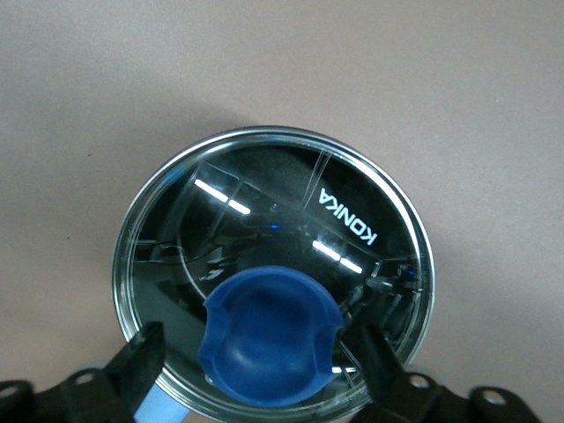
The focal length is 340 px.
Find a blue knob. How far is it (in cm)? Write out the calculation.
Position in the image: (269, 335)
Edges: (263, 407), (279, 266)
Span in pixels = sqrt((279 - 263)^2 + (407 - 266)^2) = 142 px
Real span ≈ 6.0 cm
Depth = focal length * real span / span in pixels = 340 * 6.0 / 142 = 14.4 cm
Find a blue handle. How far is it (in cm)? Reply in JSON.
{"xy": [163, 411], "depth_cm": 20.3}
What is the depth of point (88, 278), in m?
0.27
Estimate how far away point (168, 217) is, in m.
0.19
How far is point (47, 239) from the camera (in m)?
0.26
